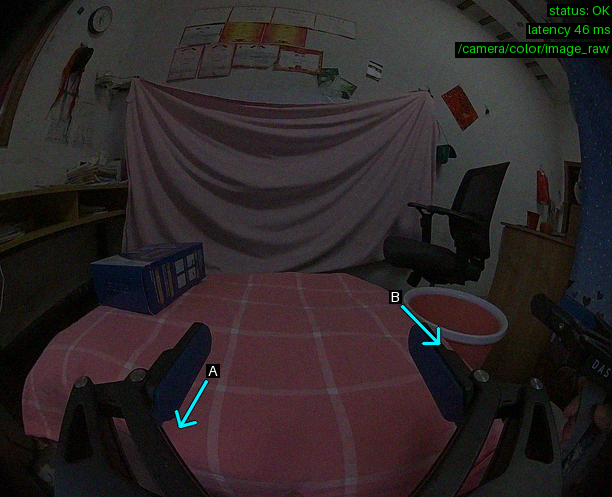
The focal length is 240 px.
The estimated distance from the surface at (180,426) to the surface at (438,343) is 19 centimeters.
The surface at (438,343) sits 9 centimeters from the camera.
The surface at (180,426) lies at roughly 13 centimeters from the camera.
